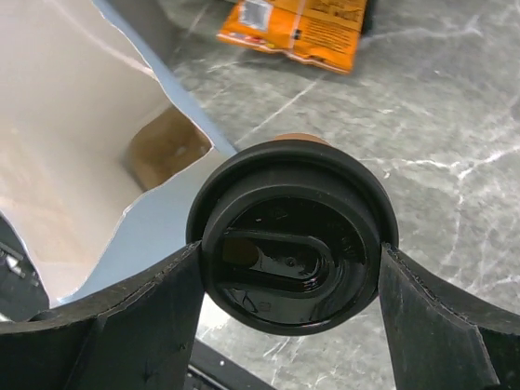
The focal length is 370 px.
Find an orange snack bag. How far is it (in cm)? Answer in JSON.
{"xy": [311, 22], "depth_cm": 43.7}
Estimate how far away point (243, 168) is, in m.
0.142
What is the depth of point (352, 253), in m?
0.145
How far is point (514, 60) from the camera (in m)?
0.463
